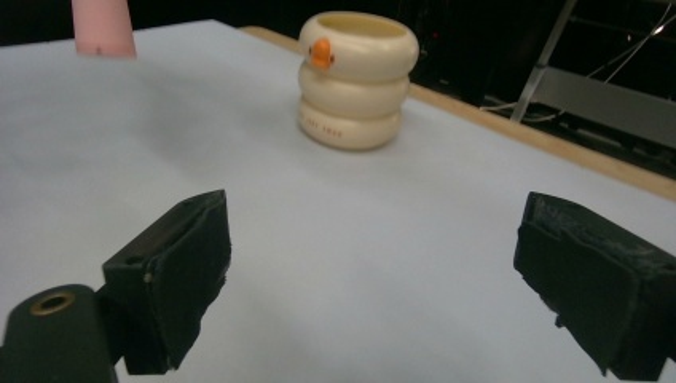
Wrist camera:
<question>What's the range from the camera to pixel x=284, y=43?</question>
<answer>~23.6 inches</answer>
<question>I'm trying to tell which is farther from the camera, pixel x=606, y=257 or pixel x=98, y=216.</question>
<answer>pixel x=98, y=216</answer>
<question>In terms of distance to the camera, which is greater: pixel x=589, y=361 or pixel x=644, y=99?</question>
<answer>pixel x=644, y=99</answer>
